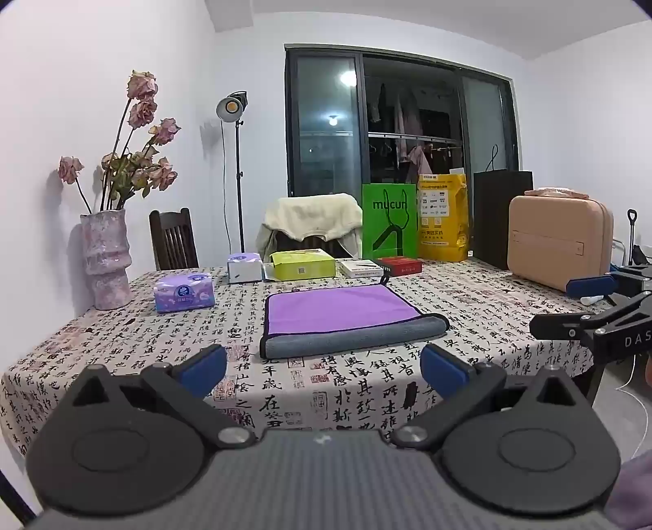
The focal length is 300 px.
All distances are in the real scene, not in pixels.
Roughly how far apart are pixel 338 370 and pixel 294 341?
8.4 centimetres

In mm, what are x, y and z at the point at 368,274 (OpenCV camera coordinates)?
(125, 6, 848)

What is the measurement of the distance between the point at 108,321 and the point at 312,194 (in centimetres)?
211.3

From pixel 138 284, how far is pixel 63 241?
345mm

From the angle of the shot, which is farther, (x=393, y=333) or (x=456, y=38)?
(x=456, y=38)

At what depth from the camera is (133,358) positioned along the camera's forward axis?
1.304 feet

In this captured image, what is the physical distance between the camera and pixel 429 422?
0.205 ft

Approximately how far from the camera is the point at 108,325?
520mm

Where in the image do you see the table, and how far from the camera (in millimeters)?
(122, 347), 435 millimeters

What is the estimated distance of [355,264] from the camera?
91.5 cm

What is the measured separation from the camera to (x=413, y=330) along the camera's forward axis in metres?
0.458

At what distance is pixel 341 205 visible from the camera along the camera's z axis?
1822 millimetres

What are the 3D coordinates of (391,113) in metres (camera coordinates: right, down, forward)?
(0.847, -1.981, 3.374)

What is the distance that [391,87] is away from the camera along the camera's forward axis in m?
3.262

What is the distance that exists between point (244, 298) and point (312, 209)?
118.0 centimetres

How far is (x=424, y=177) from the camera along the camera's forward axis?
0.978 metres

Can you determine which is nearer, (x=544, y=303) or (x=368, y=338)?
(x=368, y=338)
